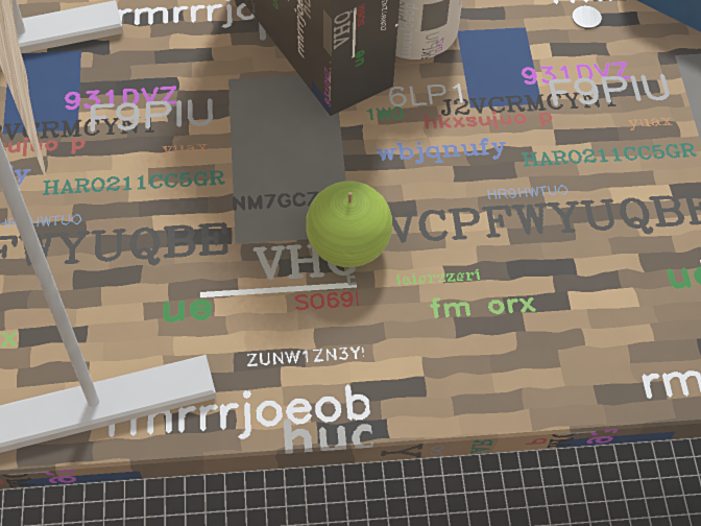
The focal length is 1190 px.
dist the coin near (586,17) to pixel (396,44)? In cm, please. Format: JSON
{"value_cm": 17}
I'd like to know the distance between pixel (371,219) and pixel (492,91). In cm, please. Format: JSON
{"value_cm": 20}
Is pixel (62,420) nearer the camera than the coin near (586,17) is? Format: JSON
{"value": true}
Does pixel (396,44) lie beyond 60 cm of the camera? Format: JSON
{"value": true}
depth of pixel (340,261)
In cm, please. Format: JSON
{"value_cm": 84}
